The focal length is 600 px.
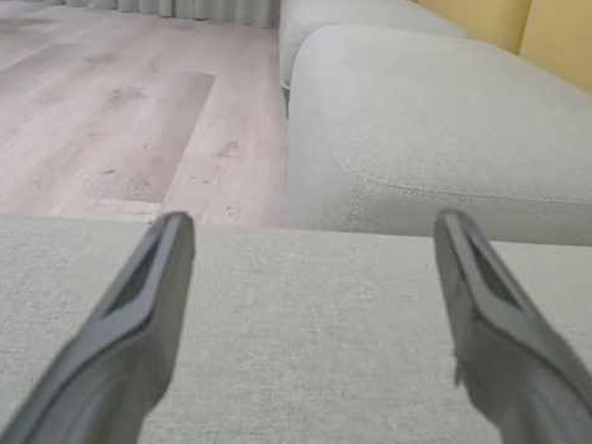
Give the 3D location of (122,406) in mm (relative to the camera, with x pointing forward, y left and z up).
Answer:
(75, 21, -22)

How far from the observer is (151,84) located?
6.850 ft

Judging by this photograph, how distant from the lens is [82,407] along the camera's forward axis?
0.226 feet

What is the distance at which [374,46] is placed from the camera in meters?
1.19

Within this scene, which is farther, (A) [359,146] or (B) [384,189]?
(A) [359,146]

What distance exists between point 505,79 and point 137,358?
103.9 cm

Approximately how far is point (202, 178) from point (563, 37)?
0.89 m

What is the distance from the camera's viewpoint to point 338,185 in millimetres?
673

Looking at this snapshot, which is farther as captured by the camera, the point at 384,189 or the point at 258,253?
the point at 384,189

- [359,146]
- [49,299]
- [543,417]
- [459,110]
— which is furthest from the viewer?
[459,110]

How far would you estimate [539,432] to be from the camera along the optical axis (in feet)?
0.23

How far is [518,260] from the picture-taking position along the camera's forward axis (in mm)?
420

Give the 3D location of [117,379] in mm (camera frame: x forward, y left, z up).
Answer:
(75, 22, -19)

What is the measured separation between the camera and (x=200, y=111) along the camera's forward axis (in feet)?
6.10

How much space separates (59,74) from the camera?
2046 mm

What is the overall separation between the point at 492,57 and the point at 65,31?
214.4 cm

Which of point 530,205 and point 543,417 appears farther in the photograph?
point 530,205

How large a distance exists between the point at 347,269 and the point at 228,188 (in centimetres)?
101.3

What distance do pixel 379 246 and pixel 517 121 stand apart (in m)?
0.45

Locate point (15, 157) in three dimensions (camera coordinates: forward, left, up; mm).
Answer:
(1390, 647, 151)

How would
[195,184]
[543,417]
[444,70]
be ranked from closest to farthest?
[543,417] < [444,70] < [195,184]

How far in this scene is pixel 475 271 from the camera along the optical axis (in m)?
0.09

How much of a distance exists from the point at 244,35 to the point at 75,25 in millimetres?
846
